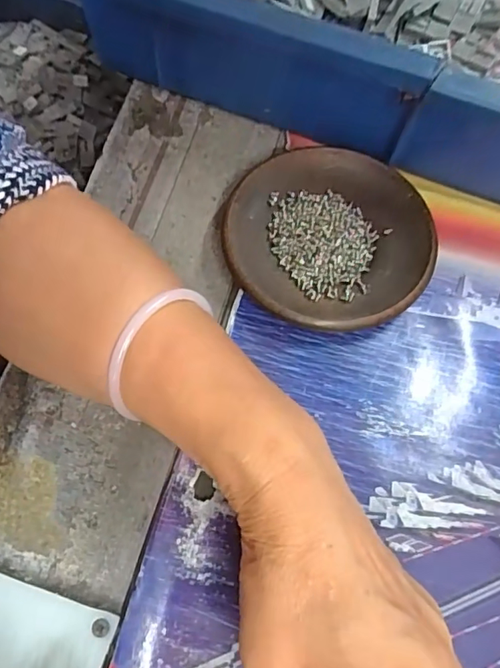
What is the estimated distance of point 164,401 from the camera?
0.201 m

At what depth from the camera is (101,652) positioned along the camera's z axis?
8.08 inches

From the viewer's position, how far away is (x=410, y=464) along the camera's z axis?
25.9 cm

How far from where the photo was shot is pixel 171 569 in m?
0.225

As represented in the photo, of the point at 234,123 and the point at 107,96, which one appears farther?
the point at 107,96

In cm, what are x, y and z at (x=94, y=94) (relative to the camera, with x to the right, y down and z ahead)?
(-15.2, -22.8, 51.4)

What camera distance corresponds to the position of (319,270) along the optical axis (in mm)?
291

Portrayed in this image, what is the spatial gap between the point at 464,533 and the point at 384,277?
13.8 centimetres

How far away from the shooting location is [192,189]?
32.1 centimetres

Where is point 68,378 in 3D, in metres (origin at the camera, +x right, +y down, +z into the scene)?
(-0.085, 0.021, 0.232)

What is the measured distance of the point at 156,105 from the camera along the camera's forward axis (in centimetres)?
34.7

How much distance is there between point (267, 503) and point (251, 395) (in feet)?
0.140

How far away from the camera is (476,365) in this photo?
0.285m

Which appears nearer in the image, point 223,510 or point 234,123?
point 223,510

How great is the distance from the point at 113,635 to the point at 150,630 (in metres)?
0.016

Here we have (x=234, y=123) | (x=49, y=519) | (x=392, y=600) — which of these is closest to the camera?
(x=392, y=600)

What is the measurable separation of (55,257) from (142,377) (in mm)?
70

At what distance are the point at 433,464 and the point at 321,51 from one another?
0.687 ft

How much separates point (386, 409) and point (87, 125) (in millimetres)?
378

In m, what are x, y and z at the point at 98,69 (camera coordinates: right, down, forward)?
(-0.151, -0.256, 0.528)

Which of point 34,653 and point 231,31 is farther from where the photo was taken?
point 231,31

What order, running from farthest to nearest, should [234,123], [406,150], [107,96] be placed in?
[107,96]
[234,123]
[406,150]

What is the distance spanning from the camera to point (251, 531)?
18.5 cm
